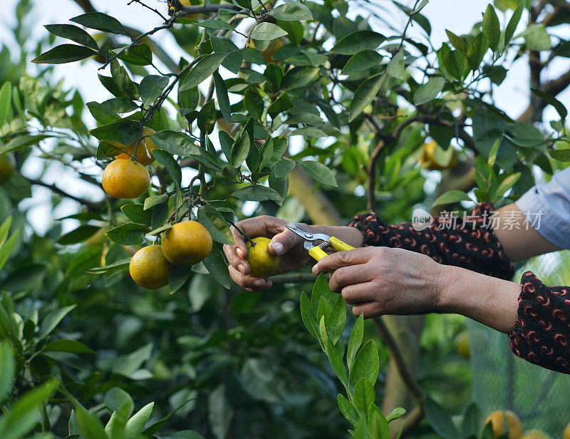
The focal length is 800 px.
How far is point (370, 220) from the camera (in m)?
1.400
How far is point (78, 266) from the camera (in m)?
1.477
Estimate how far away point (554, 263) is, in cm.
150.4
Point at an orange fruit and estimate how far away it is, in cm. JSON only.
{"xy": [187, 243], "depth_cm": 101.6}
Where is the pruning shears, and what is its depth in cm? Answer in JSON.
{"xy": [318, 236], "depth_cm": 123.9}
